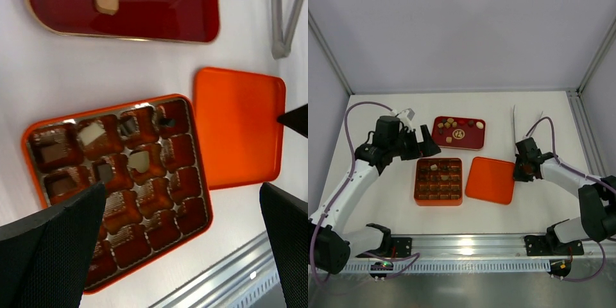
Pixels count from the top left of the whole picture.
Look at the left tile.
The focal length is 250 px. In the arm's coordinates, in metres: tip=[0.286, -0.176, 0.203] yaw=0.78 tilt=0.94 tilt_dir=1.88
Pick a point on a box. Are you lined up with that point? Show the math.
Box: at (27, 138)
Spot straight below the gripper: (105, 162)
Offset right in the picture: about -0.078 m
Offset up in the picture: about 0.028 m
Picture right, in the arm's axes = (cos(yaw), sin(yaw)) = (cos(0.78), sin(0.78)) = (0.711, 0.703)
Picture up, in the arm's axes = (-sin(yaw), cos(yaw)) = (-0.703, 0.711)
Move = offset right * picture right + offset up * picture up = -0.078 * (0.711, 0.703) + 0.028 * (-0.703, 0.711) = (-0.075, -0.035) m
New position = tip + move = (0.286, -0.176) + (-0.075, -0.035) = (0.211, -0.211) m
Distance to move = sqrt((-0.075)^2 + (-0.035)^2) = 0.083 m
Lined up (within 0.02 m)? 0.083 >= 0.02, so no
